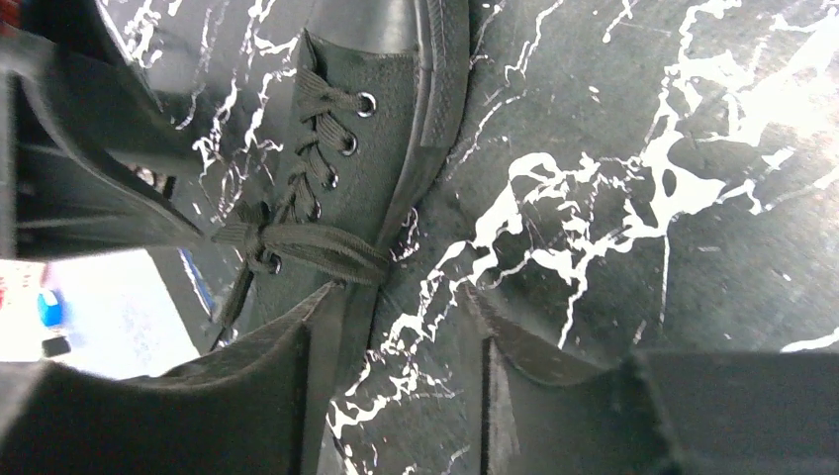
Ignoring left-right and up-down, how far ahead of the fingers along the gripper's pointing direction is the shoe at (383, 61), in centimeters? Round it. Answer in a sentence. Projected onto the approach axis, the distance from the fingertips to the shoe at (383, 61) comes to 7 centimeters.
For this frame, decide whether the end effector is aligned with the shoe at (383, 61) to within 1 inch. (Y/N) N
